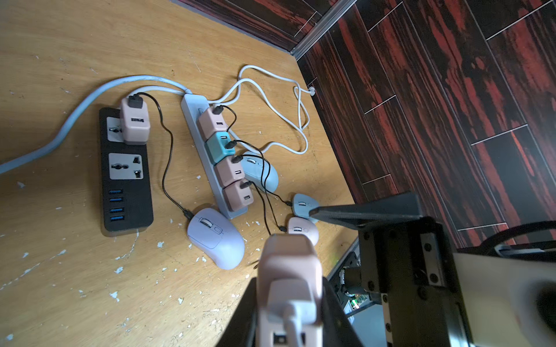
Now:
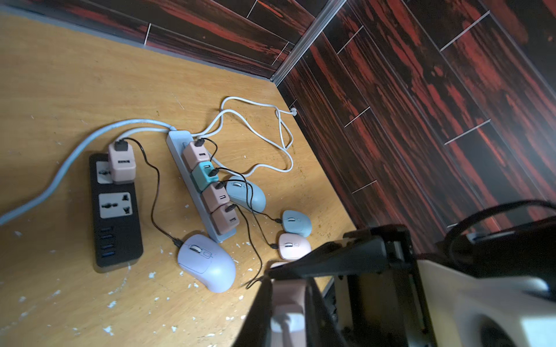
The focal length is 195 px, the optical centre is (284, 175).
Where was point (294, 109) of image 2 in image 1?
[312, 88]
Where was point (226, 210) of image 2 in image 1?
[241, 186]
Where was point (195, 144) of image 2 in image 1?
[213, 111]
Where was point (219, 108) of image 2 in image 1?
[237, 77]
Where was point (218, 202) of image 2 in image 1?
[233, 177]
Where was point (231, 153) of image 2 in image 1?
[246, 127]
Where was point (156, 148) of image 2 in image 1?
[170, 111]
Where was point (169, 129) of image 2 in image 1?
[185, 92]
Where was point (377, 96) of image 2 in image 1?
[406, 84]
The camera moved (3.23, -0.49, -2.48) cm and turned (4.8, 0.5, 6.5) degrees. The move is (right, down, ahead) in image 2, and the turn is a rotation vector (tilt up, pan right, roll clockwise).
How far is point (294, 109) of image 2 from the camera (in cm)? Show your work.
In image 1: (312, 88)
Lens distortion: small
With the camera's turn undone = (312, 88) rotated by (-4.8, -0.5, -6.5) degrees = (301, 105)
Disparity in x = 301 − 294 = 7 px, too small to triangulate
Depth ≈ 86.7 cm
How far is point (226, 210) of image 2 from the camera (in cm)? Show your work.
In image 1: (241, 186)
Lens distortion: small
With the camera's turn undone = (241, 186) rotated by (-4.8, -0.5, -6.5) degrees = (241, 207)
Disparity in x = 241 − 226 = 15 px
Pixels from centre = 241 − 284 = -43 px
Depth = (focal length × move right − pixels from centre × move ahead) ÷ disparity = (195 × 3.23 − (-43) × (-2.48)) ÷ 15 = (629.85 − 106.64) ÷ 15 = 523.21 ÷ 15 = 34.9 cm
